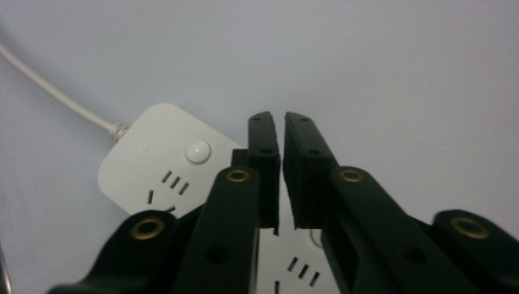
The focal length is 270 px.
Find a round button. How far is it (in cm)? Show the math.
Pixel: (198, 148)
Edges: (185, 151), (209, 151)
Apparent size = 209 - 185 = 24 px
True size ≈ 1.5 cm
Distance from the camera = focal length × true size / apparent size = 270 × 1.5 / 24 = 16.9 cm
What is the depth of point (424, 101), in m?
0.197
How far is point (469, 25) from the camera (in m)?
0.217
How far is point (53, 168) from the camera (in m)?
0.193
